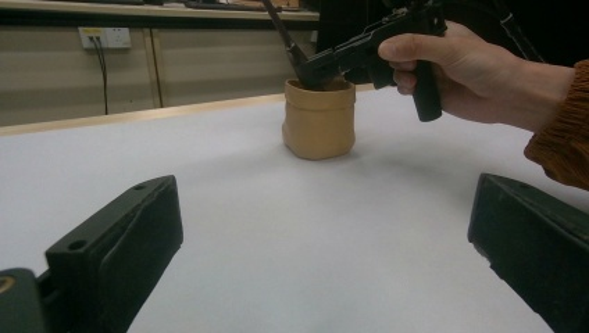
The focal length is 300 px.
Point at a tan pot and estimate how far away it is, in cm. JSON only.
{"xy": [317, 126], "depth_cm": 31.6}
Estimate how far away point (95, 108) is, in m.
1.307
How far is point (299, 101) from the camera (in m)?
0.310
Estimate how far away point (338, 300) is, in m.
0.186
